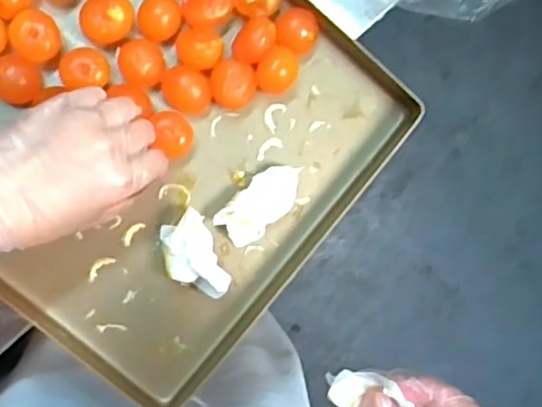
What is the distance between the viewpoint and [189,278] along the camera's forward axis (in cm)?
42.7

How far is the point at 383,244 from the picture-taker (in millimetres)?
1399

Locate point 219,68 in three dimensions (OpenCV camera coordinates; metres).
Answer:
(-0.034, -0.091, 0.429)

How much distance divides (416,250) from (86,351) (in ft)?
3.544

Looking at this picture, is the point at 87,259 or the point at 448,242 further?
the point at 448,242

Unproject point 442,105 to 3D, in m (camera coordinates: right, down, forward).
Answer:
(0.374, -0.213, 1.398)

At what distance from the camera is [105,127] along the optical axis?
36.2 centimetres

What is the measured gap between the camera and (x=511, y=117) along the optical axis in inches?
57.84

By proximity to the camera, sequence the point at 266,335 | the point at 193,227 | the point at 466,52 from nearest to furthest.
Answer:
the point at 193,227 < the point at 266,335 < the point at 466,52

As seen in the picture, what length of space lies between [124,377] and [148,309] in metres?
0.049

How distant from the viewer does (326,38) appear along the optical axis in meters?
0.454

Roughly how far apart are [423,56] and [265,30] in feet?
3.443

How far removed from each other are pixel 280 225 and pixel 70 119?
6.65 inches

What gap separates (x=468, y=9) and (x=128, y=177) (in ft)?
0.910

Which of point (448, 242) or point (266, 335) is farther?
point (448, 242)

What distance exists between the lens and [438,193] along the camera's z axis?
1.430 metres

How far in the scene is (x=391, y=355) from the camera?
1367 millimetres

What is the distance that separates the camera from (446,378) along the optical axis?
55.23 inches

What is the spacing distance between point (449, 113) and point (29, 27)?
1148 millimetres

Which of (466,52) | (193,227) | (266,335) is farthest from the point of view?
(466,52)

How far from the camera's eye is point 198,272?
42.6cm

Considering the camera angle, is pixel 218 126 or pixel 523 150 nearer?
pixel 218 126

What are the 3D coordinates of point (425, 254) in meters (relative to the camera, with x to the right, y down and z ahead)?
(0.343, 0.114, 1.425)
